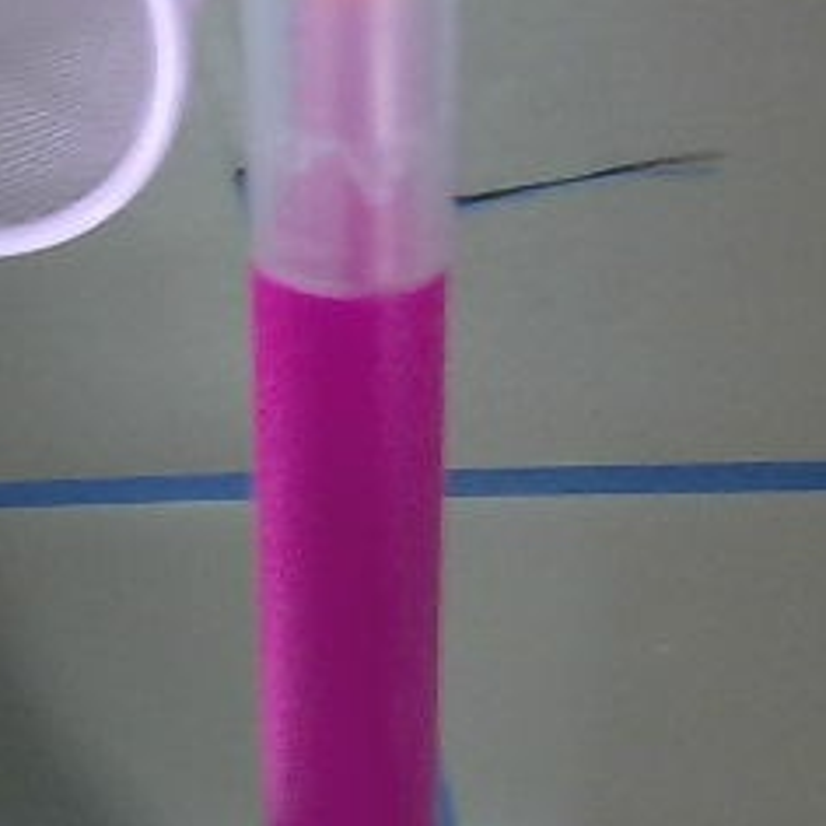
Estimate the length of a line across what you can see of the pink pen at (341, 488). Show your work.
Physical span: about 1.4 cm
Edges: (257, 488), (439, 488)
Span in the image = 439 - 257 = 182 px
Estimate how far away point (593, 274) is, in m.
0.36
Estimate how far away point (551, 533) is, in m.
0.42
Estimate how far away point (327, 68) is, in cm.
11.2
